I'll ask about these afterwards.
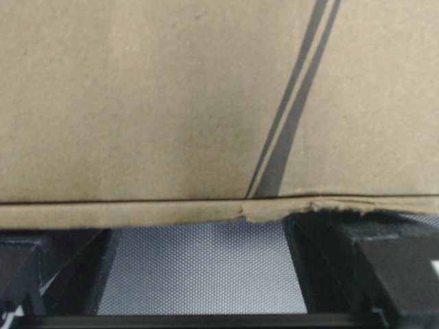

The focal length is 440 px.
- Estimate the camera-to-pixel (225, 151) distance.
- 9.7 cm.
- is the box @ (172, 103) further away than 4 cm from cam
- yep
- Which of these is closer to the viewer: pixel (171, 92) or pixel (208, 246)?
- The nearer one is pixel (171, 92).
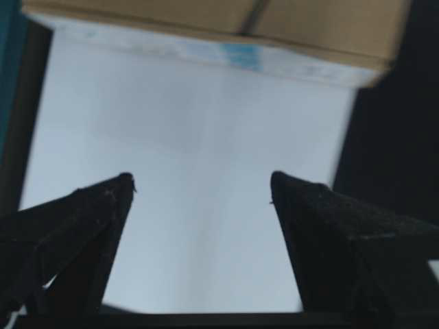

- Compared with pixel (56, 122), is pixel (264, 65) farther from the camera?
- nope
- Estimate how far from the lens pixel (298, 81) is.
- About 31.5 cm from the camera.
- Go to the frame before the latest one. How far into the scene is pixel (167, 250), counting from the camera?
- Around 16.3 cm.
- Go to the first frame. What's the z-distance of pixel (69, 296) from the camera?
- 11.8 cm or so.
